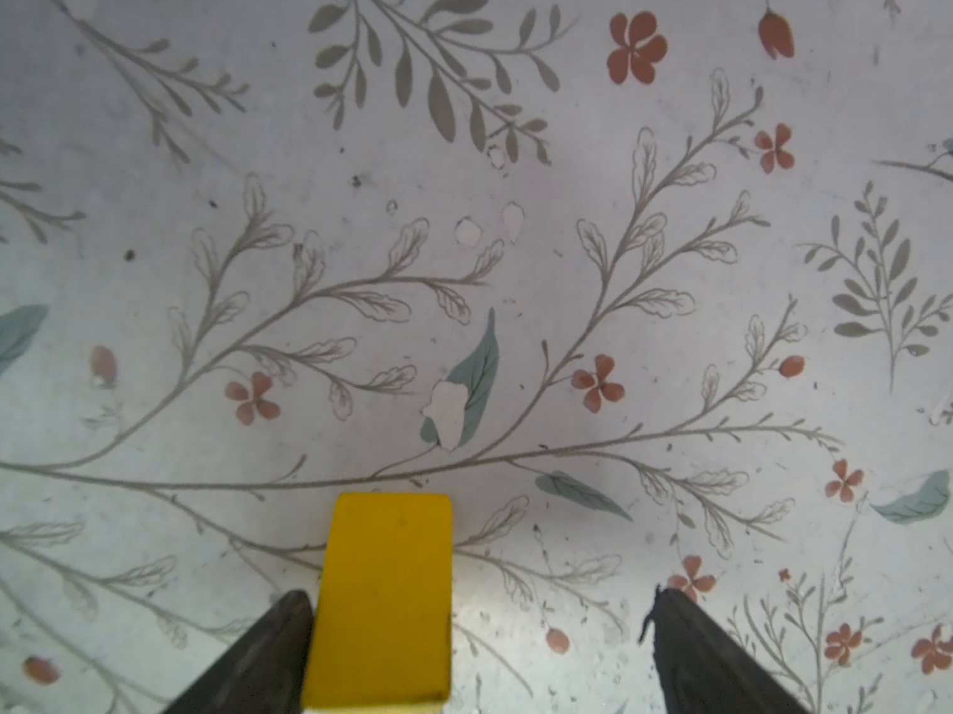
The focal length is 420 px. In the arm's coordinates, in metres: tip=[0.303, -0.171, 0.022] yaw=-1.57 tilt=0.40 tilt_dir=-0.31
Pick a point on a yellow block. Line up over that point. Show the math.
Yellow block: at (378, 668)
Where the gripper would land: (475, 565)
Offset right in the picture ≈ -0.022 m
Offset up in the picture ≈ -0.002 m
Picture right, in the arm's axes = (cos(yaw), sin(yaw)) = (cos(-1.57), sin(-1.57)) = (0.001, -1.000)
Picture up, in the arm's axes = (-sin(yaw), cos(yaw)) = (1.000, 0.001)
Move = offset right · picture right + offset up · picture up = -0.022 · (0.001, -1.000) + (-0.002) · (1.000, 0.001) = (-0.002, 0.022) m
Target = tip + move = (0.303, -0.171) + (-0.002, 0.022) = (0.301, -0.149) m
Length of the move = √((-0.002)² + 0.022²) = 0.022 m
Lined up to begin with (within 0.02 m)? 0.022 ≥ 0.02, so no
